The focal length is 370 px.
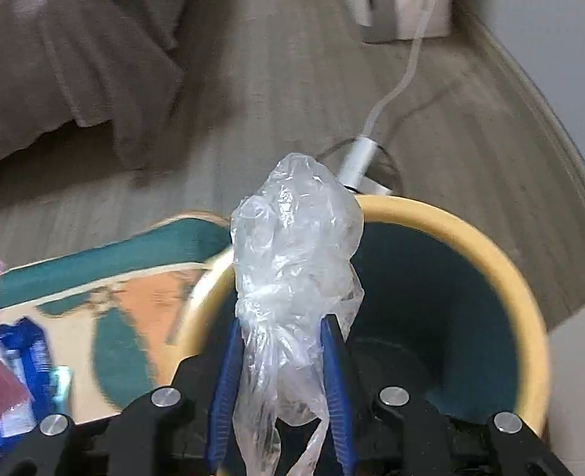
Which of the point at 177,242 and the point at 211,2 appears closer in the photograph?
the point at 177,242

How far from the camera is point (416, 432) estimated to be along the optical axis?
0.215ft

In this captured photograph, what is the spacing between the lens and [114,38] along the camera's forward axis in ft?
2.020

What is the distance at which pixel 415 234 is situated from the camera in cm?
27.6

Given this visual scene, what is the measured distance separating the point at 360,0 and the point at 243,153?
1.567 ft

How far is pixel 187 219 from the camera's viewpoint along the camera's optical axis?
1.175ft

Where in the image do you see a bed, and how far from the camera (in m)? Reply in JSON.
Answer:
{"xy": [25, 30], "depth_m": 0.492}

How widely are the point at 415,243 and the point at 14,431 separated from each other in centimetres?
38.5

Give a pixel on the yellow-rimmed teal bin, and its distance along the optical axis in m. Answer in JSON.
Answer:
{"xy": [522, 327], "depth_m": 0.211}

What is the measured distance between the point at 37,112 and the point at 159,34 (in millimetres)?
355

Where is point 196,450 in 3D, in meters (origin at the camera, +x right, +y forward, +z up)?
(-0.018, 0.063, -0.042)

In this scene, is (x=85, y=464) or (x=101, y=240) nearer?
(x=85, y=464)

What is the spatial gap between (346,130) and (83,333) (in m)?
0.576

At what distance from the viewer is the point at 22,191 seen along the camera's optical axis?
86.2 cm

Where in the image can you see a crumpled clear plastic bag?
[295,260]

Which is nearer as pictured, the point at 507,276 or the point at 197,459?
the point at 197,459

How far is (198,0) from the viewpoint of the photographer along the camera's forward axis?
1234 millimetres

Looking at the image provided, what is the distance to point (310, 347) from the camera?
0.117 m

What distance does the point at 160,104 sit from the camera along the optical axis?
784mm

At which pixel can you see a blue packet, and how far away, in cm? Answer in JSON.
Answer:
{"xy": [22, 357], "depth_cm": 29.4}

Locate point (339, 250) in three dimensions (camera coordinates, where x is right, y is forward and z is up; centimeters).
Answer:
(1.7, 13.3, -0.4)
